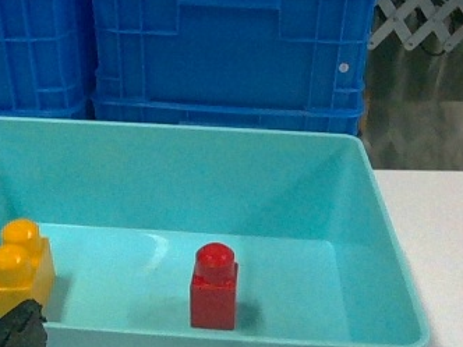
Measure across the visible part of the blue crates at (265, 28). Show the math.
Physical span ≈ 29.1 cm
Edges: (96, 40), (370, 21)
Span in the image = sqrt((370 - 96)^2 + (40 - 21)^2) = 275 px
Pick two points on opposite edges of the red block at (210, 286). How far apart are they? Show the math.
Physical span ≈ 3.0 cm
Edges: (190, 286), (236, 286)
Span in the image = 236 - 190 = 46 px
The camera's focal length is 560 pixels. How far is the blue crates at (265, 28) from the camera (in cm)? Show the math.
Depth = focal length * physical span / span in the image = 560 * 29.1 / 275 = 59.3 cm
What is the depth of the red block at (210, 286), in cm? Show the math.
Depth = focal length * physical span / span in the image = 560 * 3.0 / 46 = 36.5 cm
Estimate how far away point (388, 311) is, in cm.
30.5
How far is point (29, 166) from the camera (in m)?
0.466
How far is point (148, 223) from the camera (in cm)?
48.5
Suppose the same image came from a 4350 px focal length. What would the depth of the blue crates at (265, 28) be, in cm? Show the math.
Depth = focal length * physical span / span in the image = 4350 * 29.1 / 275 = 460.3 cm
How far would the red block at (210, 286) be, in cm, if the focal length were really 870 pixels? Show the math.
Depth = focal length * physical span / span in the image = 870 * 3.0 / 46 = 56.7 cm
